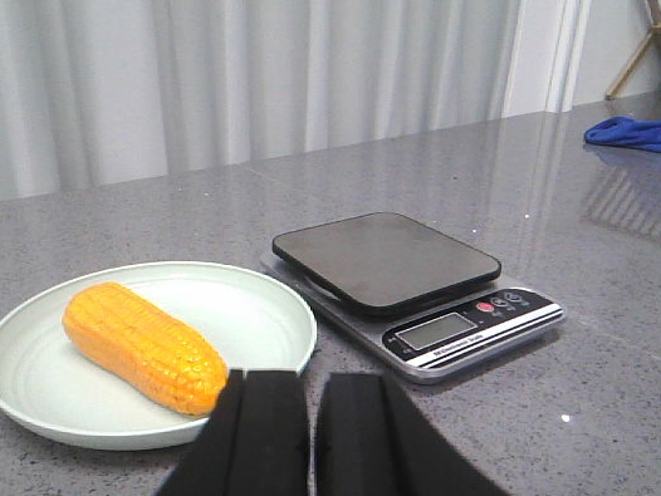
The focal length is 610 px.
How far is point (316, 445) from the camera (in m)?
0.10
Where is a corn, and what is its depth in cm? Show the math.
Position in the image: (126, 333)
Endpoints: (124, 380), (167, 313)
Size in pixels = √((167 - 124)² + (380 - 313)²) = 80 px
Actual size ≈ 4.5 cm
Depth = focal length × actual size / size in pixels = 610 × 4.5 / 80 = 34.3 cm
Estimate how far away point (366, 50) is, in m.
0.92
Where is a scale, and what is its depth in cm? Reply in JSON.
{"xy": [432, 314], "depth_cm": 41.5}
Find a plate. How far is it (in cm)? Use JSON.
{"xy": [251, 317], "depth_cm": 42.9}
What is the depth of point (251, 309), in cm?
43.5
